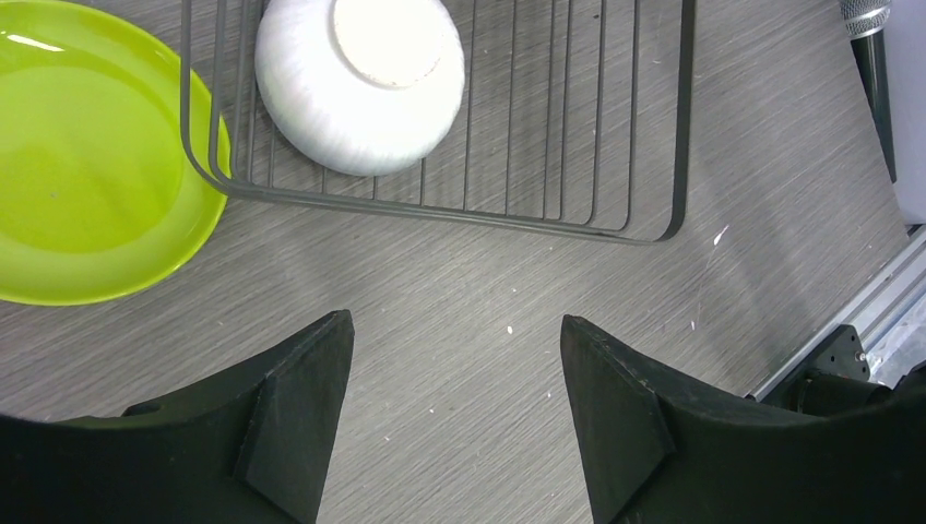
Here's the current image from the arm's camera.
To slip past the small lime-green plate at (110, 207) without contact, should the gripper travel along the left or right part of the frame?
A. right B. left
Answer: A. right
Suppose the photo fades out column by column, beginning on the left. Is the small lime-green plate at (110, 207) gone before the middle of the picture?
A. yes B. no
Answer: A. yes
